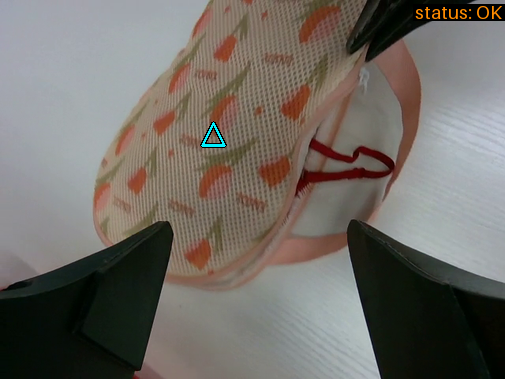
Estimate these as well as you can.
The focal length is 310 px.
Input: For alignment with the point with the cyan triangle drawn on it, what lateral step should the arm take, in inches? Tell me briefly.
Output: Just about 1.3 inches to the left.
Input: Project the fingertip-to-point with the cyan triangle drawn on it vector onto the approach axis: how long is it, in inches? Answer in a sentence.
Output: The point with the cyan triangle drawn on it is 3.8 inches ahead.
